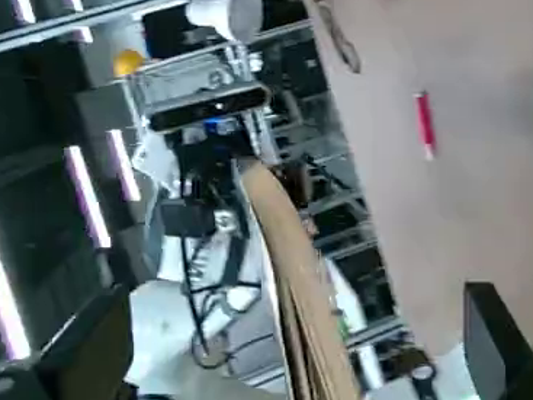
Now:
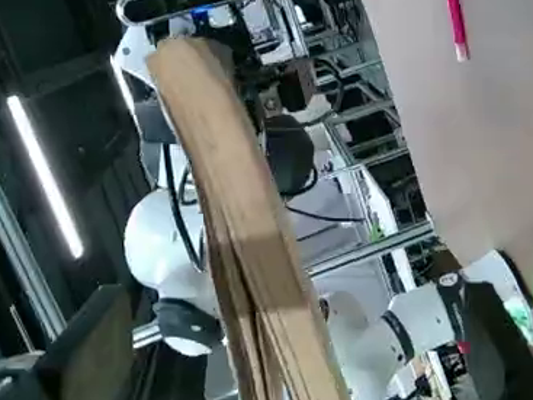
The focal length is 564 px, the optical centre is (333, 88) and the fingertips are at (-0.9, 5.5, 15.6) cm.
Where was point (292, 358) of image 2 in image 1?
out of view
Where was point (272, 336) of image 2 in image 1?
[323, 384]
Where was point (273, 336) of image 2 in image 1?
[324, 384]
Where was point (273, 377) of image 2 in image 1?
out of view
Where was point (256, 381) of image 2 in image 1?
out of view
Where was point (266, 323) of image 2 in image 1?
[317, 370]
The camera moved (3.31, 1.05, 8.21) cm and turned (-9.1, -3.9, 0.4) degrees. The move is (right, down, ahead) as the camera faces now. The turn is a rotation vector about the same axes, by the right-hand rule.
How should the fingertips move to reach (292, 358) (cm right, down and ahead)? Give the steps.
In image 1: out of view, so can't triangulate
Depth by eye ≈ 17.6 cm
Right of the camera = (x - centre x) * depth / focal length = (292 - 333) * 17.6 / 564 = -1.3 cm
Down from the camera = (y - centre y) * depth / focal length = (358 - 88) * 17.6 / 564 = 8.4 cm
From the fingertips = (right, down, depth) - fingertips = (-1.3, 8.4, 17.6) - (-0.9, 5.5, 15.6) = (-0.4, 2.9, 2.0) cm
Between the fingers? no
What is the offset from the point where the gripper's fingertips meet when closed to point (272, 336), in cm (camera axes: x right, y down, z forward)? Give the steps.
In image 1: (323, 384)
Lens distortion: small
Corrected for the turn = (323, 384) rotated by (9.1, 3.9, -0.4) degrees = (363, 278)
Disparity in x = 363 - 272 = 91 px
Pixels from centre = 363 - 333 = 30 px
Depth = (focal length * move right - pixels from centre * move ahead) / disparity = (564 * 3.31 - 30 * 8.21) / 91 = (1866.84 - 246.3) / 91 = 1620.54 / 91 = 17.8 cm
Right of the camera = (x - centre x) * depth / focal length = (272 - 333) * 17.8 / 564 = -1.9 cm
Down from the camera = (y - centre y) * depth / focal length = (336 - 88) * 17.8 / 564 = 7.8 cm
From the fingertips = (right, down, depth) - fingertips = (-1.9, 7.8, 17.8) - (-0.9, 5.5, 15.6) = (-1.0, 2.3, 2.2) cm
Between the fingers? no
